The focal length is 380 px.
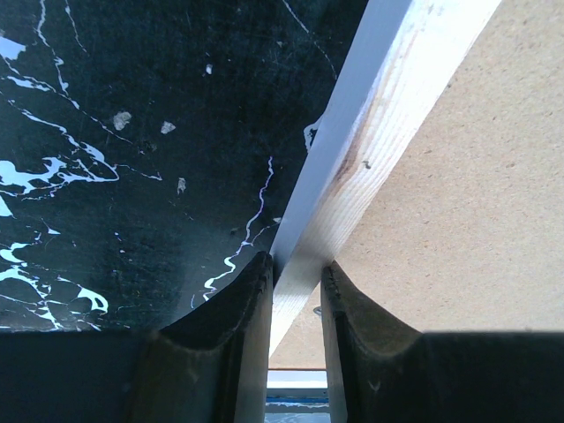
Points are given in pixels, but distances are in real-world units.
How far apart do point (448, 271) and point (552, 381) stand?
137mm

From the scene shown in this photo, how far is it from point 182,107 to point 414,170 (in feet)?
0.22

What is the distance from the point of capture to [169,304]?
19.6cm

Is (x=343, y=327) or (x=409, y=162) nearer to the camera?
(x=343, y=327)

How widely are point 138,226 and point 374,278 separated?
0.10 metres

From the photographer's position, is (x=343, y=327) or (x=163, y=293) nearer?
(x=343, y=327)

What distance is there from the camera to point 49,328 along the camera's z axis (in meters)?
0.21

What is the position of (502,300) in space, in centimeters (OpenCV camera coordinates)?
(10.9, 4.4, 18.1)

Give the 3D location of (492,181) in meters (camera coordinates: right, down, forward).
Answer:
(0.065, -0.009, 0.114)

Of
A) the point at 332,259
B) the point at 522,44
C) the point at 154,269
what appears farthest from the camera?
the point at 154,269

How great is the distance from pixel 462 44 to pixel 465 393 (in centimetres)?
6.5

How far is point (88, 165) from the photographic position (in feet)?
0.39

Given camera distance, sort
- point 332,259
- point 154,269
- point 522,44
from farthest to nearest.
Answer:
point 154,269
point 332,259
point 522,44

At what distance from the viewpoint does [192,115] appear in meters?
0.10

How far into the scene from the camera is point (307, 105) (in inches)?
4.00

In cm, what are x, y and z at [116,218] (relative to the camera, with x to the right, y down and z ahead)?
(-5.8, 0.3, 13.8)

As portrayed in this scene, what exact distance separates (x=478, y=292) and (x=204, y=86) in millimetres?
154

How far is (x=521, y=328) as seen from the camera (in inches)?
8.33

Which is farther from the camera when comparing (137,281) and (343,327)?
(137,281)

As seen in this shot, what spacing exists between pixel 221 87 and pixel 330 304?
66 millimetres

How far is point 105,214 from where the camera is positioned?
0.447 ft

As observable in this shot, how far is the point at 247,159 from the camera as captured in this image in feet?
0.38

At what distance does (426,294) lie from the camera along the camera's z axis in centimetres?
17.4
